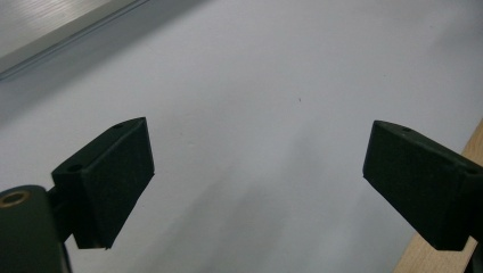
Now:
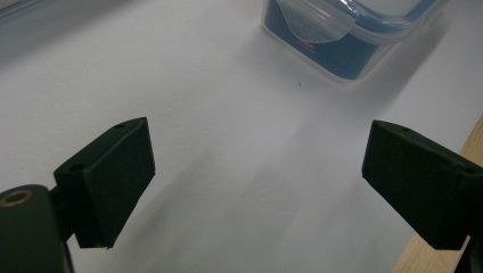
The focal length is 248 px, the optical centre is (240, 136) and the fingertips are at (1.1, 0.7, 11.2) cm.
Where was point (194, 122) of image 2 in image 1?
[203, 138]
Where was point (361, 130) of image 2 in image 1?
[361, 136]
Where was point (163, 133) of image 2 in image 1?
[176, 150]
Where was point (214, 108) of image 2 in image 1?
[222, 125]
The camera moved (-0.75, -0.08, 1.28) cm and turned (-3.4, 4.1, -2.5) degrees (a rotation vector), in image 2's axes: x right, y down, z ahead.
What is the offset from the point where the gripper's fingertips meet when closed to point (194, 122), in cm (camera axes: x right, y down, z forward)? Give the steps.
Same point in image 1: (203, 138)
Lens distortion: small
Corrected for the turn = (203, 138) rotated by (3.4, -4.1, 2.5) degrees = (185, 121)
Parallax in x = 185 − 194 = -9 px, too small to triangulate
Depth by eye ≈ 13.7 cm
Right of the camera = (x − centre x) × depth / focal length = (194 − 240) × 13.7 / 248 = -2.5 cm
Down from the camera = (y − centre y) × depth / focal length = (122 − 136) × 13.7 / 248 = -0.8 cm
From the fingertips = (right, down, depth) − fingertips = (-2.5, -0.8, 13.7) − (1.1, 0.7, 11.2) = (-3.6, -1.5, 2.5) cm
Would closing now pinch that exact spot? no
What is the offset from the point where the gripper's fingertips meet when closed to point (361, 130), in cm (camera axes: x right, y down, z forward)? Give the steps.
Same point in image 1: (361, 136)
Lens distortion: small
Corrected for the turn = (361, 136) rotated by (3.4, -4.1, 2.5) degrees = (340, 126)
Parallax in x = 340 − 361 = -21 px
Pixels from centre = 340 − 240 = 100 px
Depth = (focal length × move right − pixels from centre × move ahead) / parallax = (248 × (-0.75) − 100 × 1.28) / (-21) = (-186 − 128) / (-21) = -314 / (-21) = 15.0 cm
Right of the camera = (x − centre x) × depth / focal length = (361 − 240) × 15.0 / 248 = 7.3 cm
Down from the camera = (y − centre y) × depth / focal length = (130 − 136) × 15.0 / 248 = -0.4 cm
From the fingertips = (right, down, depth) − fingertips = (7.3, -0.4, 15.0) − (1.1, 0.7, 11.2) = (6.2, -1.1, 3.8) cm
Would closing now pinch that exact spot? no
